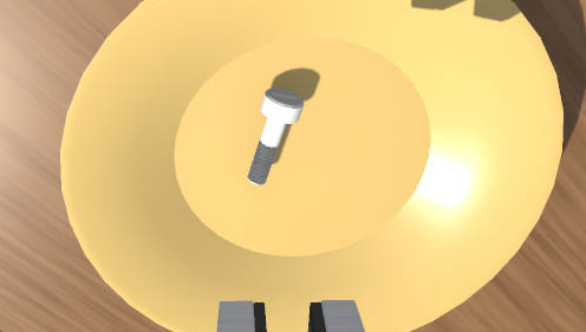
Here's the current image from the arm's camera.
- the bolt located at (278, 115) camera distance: 0.169 m
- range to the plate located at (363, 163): 0.195 m
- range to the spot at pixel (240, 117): 0.180 m
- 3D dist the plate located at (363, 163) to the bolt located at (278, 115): 0.039 m
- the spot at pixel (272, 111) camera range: 0.169 m
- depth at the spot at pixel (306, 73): 0.176 m
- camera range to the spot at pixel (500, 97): 0.176 m
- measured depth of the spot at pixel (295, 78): 0.176 m
